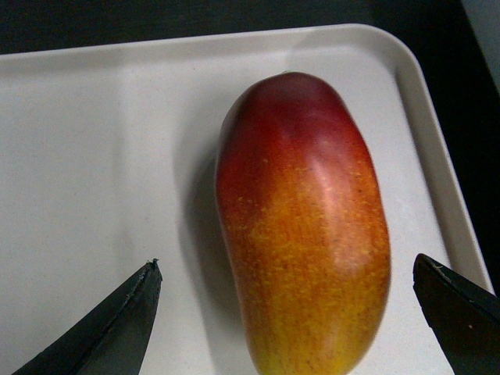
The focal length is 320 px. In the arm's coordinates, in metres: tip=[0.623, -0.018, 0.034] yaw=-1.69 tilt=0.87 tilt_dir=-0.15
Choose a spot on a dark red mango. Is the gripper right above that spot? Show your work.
Dark red mango: at (305, 226)
Spot straight below the gripper: (285, 265)
Error right in the image ≈ 0.005 m
Error up in the image ≈ 0.010 m
Image right, in the arm's axes = (cos(yaw), sin(yaw)) = (cos(-1.69), sin(-1.69)) = (-0.119, -0.993)
Image up, in the arm's axes = (-sin(yaw), cos(yaw)) = (0.993, -0.119)
Move = error right * image right + error up * image up = 0.005 * (-0.119, -0.993) + 0.010 * (0.993, -0.119) = (0.009, -0.006) m
Goal = tip + move = (0.623, -0.018) + (0.009, -0.006) = (0.632, -0.024) m
Distance to move = sqrt(0.009^2 + (-0.006)^2) = 0.011 m
Lined up (within 0.02 m)? 0.011 < 0.02, so yes
